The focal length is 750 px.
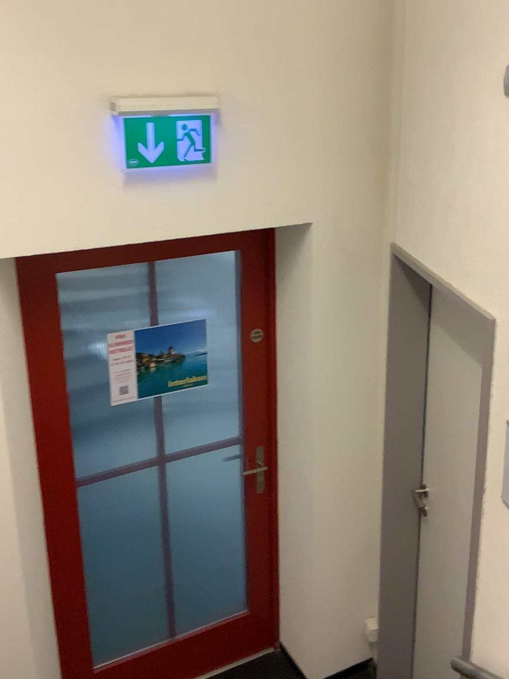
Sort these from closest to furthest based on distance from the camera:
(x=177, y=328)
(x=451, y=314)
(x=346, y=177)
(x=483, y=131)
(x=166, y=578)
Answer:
(x=483, y=131), (x=451, y=314), (x=346, y=177), (x=177, y=328), (x=166, y=578)

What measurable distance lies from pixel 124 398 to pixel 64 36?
1.36 meters

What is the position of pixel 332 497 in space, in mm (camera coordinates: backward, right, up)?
(-3137, 322, -656)

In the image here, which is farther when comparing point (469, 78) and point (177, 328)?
point (177, 328)

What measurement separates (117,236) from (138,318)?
0.61 metres

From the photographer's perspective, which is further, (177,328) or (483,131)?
(177,328)

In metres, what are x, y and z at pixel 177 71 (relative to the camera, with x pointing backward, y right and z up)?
(-2.33, -0.25, 0.85)

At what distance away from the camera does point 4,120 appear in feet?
6.97

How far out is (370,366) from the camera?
3075 millimetres

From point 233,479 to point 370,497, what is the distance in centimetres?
60

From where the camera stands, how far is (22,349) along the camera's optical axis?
256 cm

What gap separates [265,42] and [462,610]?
189cm

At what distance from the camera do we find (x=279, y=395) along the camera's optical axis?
10.1ft

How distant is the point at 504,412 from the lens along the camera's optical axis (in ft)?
5.95

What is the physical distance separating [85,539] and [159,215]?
1411mm

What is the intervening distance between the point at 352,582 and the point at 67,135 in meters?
2.25

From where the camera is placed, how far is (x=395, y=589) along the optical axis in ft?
10.6

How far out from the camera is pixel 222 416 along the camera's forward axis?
322cm

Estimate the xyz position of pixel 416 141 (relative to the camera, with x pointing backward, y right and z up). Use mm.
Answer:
(-2447, 538, 656)

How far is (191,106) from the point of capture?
2357 mm

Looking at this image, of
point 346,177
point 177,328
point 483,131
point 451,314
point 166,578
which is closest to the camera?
point 483,131

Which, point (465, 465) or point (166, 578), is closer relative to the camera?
point (465, 465)

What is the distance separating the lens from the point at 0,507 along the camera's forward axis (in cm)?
246
